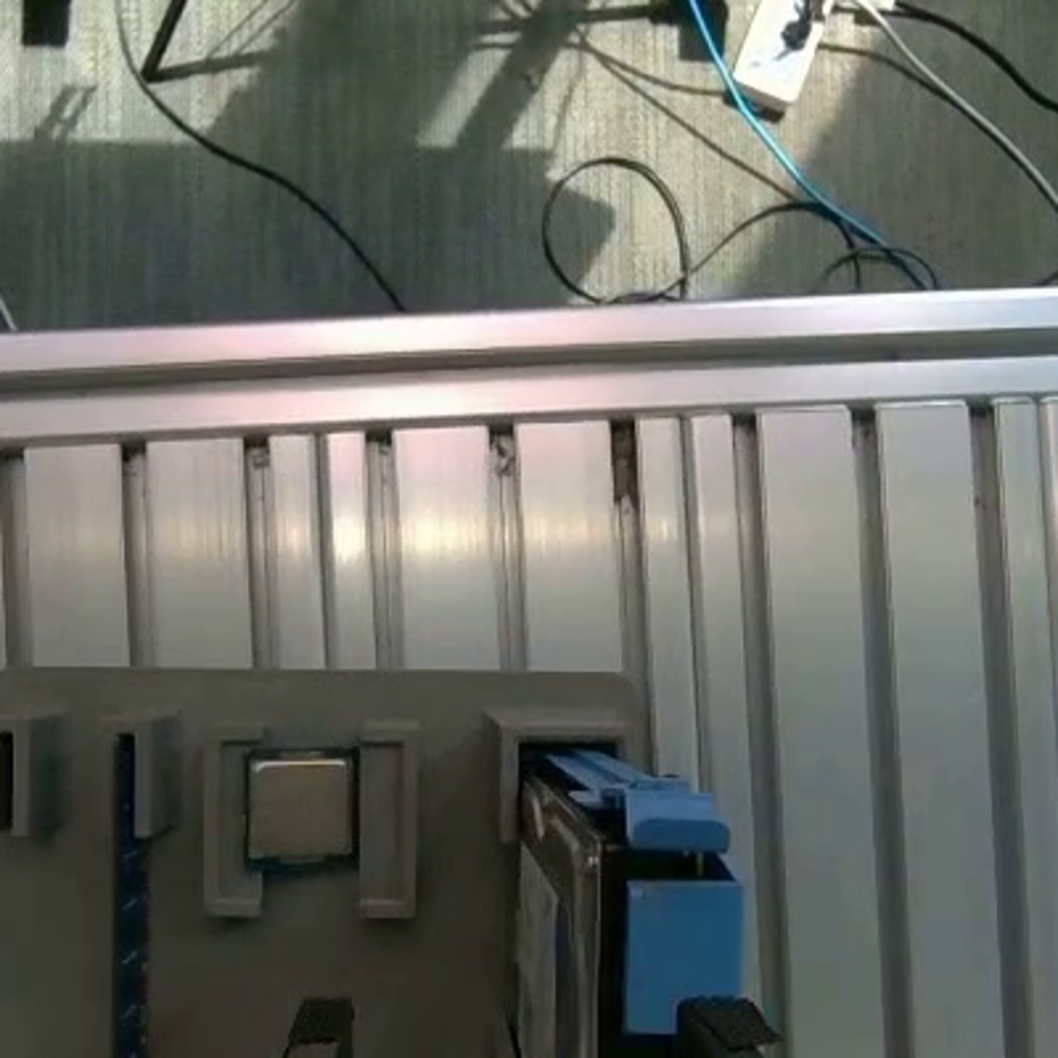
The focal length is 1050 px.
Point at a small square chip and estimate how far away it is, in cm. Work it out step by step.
Pixel: (300, 805)
Edges: (301, 755), (301, 863)
Apparent span = 863 - 755 = 108 px
Actual span ≈ 3.3 cm
Depth = focal length · actual span / apparent span = 1050 · 3.3 / 108 = 32.1 cm
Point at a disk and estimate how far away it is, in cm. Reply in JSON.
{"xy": [665, 916], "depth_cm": 18.1}
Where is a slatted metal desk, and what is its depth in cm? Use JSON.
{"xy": [935, 784], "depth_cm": 34.3}
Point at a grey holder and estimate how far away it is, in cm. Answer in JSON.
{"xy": [88, 837], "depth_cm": 32.6}
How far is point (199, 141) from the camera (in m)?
1.189
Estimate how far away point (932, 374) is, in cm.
34.5
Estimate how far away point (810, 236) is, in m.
1.205
